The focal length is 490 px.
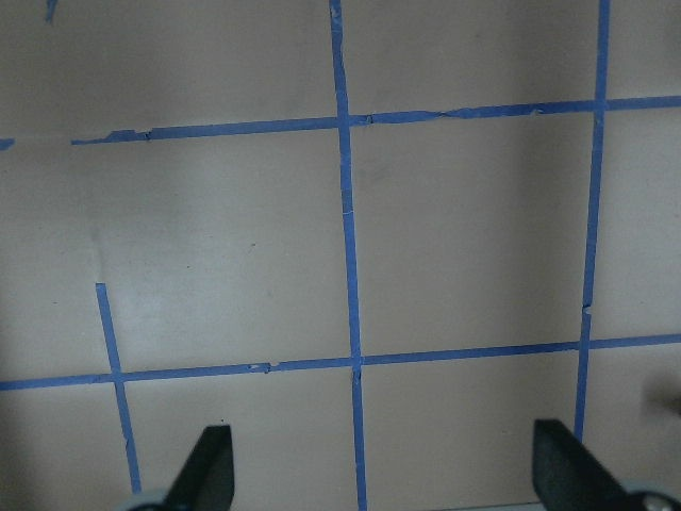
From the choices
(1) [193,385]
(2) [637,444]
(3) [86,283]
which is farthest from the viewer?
(2) [637,444]

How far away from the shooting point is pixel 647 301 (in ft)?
1.678

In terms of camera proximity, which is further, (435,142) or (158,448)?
(158,448)

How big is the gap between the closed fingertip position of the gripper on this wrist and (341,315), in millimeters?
344

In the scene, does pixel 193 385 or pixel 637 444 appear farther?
pixel 637 444

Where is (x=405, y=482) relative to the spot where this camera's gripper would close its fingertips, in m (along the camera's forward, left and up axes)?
(0.399, -0.060, -0.198)

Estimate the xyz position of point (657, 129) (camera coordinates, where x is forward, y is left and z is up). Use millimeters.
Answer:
(465, -298, 121)

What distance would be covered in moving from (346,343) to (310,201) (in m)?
0.152

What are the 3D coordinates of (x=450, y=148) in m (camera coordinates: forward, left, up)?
(0.464, -0.102, 0.102)

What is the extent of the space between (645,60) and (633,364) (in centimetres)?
30.9

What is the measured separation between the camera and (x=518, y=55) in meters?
0.444

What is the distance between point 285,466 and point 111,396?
201 millimetres

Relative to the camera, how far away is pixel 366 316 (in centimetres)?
50.5

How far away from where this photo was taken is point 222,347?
1.666 feet

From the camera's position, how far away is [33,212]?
466 millimetres

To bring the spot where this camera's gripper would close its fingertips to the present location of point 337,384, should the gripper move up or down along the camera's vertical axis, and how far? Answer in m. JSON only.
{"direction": "down", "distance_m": 0.078}

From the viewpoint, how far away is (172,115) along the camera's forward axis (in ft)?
1.469

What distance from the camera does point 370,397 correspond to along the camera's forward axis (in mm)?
529

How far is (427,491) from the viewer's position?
0.563m

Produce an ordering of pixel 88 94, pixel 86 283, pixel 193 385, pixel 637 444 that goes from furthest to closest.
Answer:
pixel 637 444 > pixel 193 385 > pixel 86 283 > pixel 88 94

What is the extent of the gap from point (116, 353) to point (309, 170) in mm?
272

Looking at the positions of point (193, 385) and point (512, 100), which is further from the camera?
point (193, 385)

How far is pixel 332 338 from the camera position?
510 millimetres

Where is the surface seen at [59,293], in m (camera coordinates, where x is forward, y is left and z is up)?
(0.487, 0.279, -0.036)

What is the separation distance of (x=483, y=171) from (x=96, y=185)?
365mm

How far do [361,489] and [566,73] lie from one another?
480 mm

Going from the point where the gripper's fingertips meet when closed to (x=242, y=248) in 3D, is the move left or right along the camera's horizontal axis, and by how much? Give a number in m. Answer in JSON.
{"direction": "left", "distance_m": 0.109}
